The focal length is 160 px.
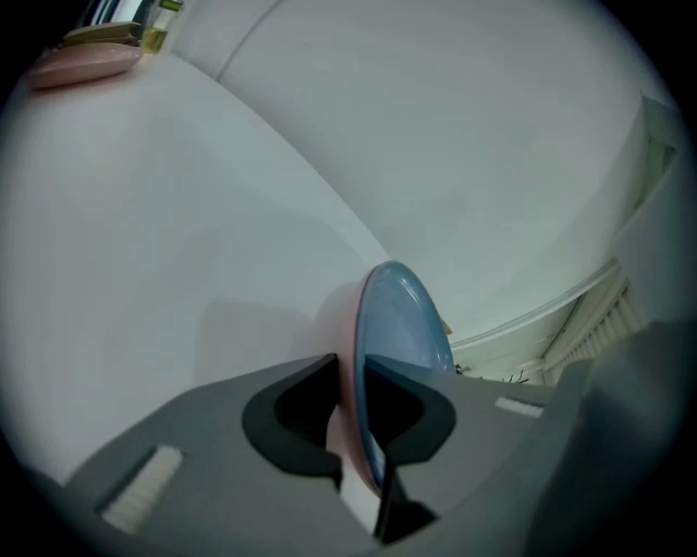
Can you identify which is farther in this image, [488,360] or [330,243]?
[488,360]

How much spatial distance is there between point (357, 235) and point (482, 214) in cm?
46.9

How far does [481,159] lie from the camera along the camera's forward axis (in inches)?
12.93

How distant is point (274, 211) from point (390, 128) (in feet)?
1.250

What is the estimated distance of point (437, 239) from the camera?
1.795 ft

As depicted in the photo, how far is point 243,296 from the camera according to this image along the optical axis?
12.7cm

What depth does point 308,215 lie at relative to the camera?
0.241 m

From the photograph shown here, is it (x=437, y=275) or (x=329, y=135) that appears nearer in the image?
(x=329, y=135)

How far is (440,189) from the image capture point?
16.60 inches

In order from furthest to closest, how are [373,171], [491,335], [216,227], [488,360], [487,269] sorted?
1. [488,360]
2. [491,335]
3. [487,269]
4. [373,171]
5. [216,227]

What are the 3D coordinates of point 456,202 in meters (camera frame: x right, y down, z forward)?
(0.353, -0.233, 0.439)

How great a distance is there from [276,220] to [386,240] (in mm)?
460

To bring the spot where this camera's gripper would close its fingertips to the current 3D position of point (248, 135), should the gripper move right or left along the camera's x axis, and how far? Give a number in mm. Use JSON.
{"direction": "left", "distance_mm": 174}

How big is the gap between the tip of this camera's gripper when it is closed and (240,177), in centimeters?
22.9

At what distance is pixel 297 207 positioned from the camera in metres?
0.229

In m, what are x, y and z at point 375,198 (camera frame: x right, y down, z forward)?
(0.090, -0.238, 0.472)

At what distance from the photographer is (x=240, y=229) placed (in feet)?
0.475

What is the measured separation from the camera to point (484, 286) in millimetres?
684

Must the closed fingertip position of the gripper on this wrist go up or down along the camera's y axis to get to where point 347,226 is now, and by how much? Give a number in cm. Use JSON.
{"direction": "up", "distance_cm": 15.5}

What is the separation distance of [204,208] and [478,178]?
630 mm

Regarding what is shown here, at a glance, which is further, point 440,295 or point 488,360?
point 488,360

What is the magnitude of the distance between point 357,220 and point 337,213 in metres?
0.083

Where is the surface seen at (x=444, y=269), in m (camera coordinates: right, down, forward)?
(0.423, -0.029, 0.640)

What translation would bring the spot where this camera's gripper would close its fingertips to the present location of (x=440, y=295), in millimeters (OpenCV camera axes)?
(472, 45, 653)

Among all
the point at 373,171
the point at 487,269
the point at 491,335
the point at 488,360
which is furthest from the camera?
the point at 488,360

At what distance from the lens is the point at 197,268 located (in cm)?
10.3

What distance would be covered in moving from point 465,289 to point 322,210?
793 millimetres
